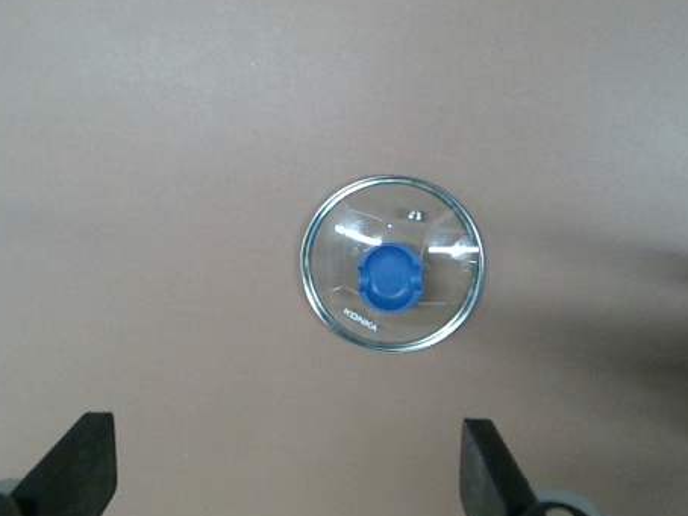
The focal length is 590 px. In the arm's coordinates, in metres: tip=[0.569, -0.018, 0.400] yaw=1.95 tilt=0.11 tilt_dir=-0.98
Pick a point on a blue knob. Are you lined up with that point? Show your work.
Blue knob: at (390, 269)
Spot straight below the gripper: (362, 246)
Offset right in the image ≈ 0.026 m
Offset up in the image ≈ -0.013 m
Image right, in the arm's axes = (cos(yaw), sin(yaw)) = (cos(1.95), sin(1.95)) = (-0.370, 0.929)
Image up, in the arm's axes = (-sin(yaw), cos(yaw)) = (-0.929, -0.370)
Move = offset right × image right + offset up × image up = 0.026 × (-0.370, 0.929) + (-0.013) × (-0.929, -0.370) = (0.002, 0.029) m
New position = tip + move = (0.569, -0.018) + (0.002, 0.029) = (0.571, 0.011) m
Length of the move = √(0.002² + 0.029²) = 0.029 m
Lined up (within 0.02 m)? 0.029 ≥ 0.02, so no
